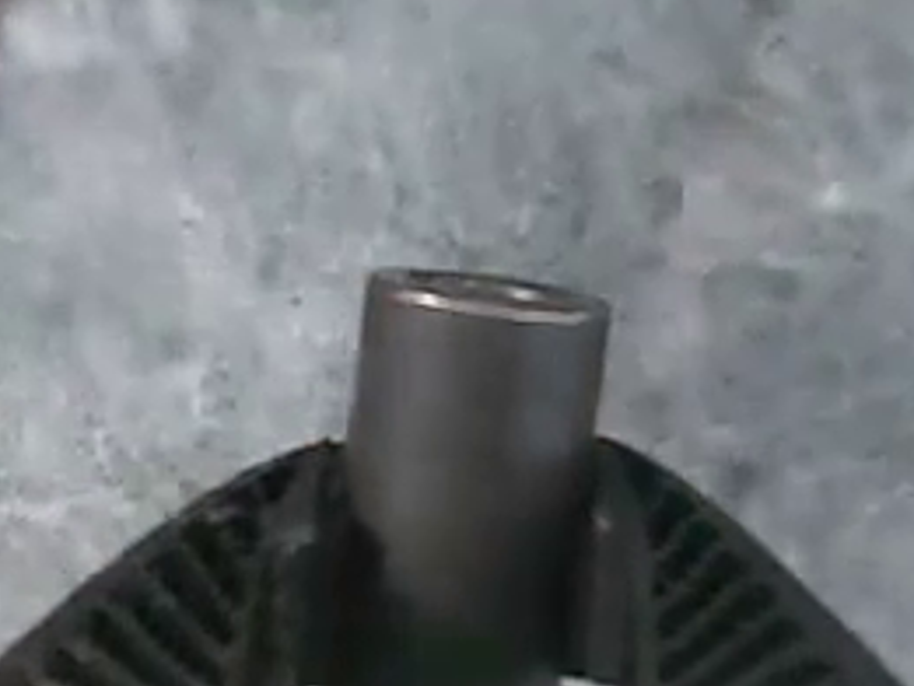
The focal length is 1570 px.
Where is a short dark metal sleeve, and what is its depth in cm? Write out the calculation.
Location: (481, 369)
Endpoints: (351, 517), (578, 538)
Size in pixels = √((578 - 351)² + (538 - 517)²) = 228 px
Real size ≈ 1.7 cm
Depth = focal length · real size / size in pixels = 1570 · 1.7 / 228 = 11.7 cm
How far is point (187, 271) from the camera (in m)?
0.15
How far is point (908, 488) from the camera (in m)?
0.15
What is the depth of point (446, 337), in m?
0.11
